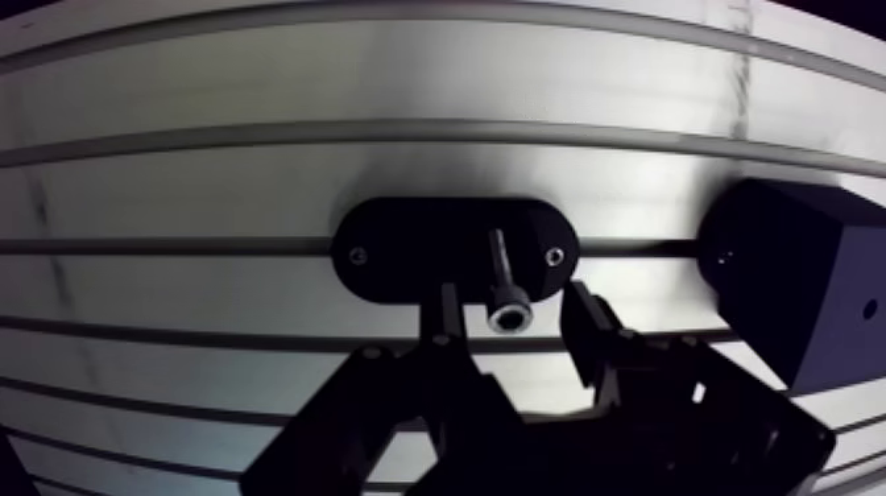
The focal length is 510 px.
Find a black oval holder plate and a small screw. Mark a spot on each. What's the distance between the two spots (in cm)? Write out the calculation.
Black oval holder plate: pixel (410, 243), depth ~ 20.7 cm
Small screw: pixel (357, 257), depth ~ 20.8 cm
Gap across the image ~ 2.3 cm
Depth gap = 20.8 - 20.7 = 0.1 cm
Total distance = sqrt(gap across the image**2 + depth gap**2) = sqrt(2.3**2 + 0.1**2) = 2.3 cm
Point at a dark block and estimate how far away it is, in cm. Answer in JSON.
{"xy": [791, 236], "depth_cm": 17.1}
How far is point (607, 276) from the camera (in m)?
0.224
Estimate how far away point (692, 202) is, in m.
0.210
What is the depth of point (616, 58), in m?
0.187
